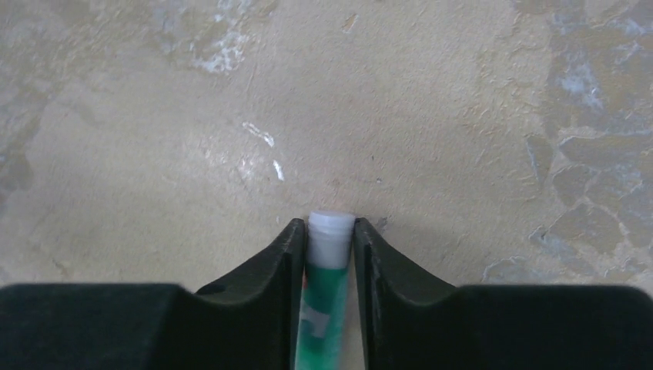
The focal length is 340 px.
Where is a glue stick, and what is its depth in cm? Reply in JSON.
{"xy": [329, 223], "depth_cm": 14.0}
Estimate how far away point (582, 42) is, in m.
0.144
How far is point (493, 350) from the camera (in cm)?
3.8
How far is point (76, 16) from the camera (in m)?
0.156
